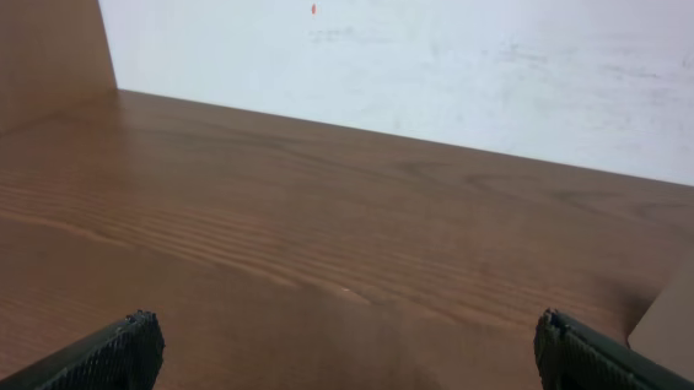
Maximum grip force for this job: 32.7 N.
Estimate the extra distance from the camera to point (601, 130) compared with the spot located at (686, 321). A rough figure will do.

approx. 12 inches

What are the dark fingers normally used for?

Gripping and holding objects.

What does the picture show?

A brown wood-grain surface with a scuffed white area behind it, a dark gripper finger at each lower corner, and part of a greyish-brown object at the right edge.

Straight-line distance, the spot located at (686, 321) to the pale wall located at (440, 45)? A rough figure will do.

approx. 16 inches

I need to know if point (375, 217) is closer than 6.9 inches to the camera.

no

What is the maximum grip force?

The maximum grip force is 32.7 N.

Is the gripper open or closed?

The gripper is open.

